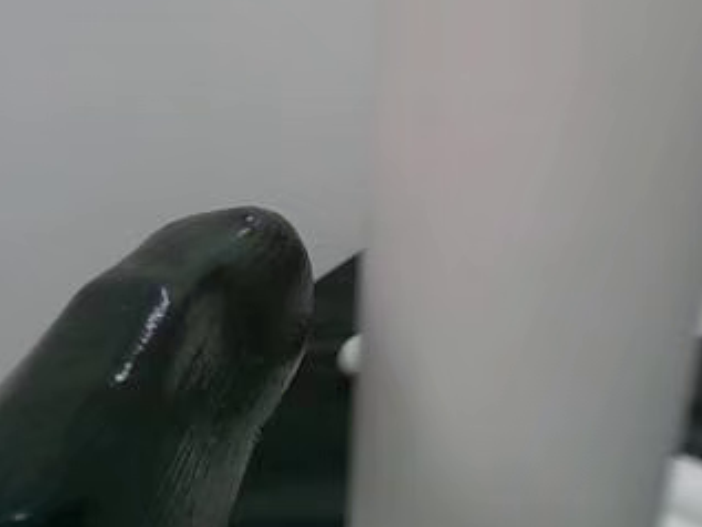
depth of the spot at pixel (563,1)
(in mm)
about 70 mm

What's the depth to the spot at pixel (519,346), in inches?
about 3.2 in

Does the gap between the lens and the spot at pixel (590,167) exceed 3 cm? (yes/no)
yes

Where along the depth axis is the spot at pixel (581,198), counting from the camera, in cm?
about 7.6 cm

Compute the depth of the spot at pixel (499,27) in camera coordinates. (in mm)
about 72 mm

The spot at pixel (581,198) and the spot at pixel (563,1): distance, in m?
about 0.017 m

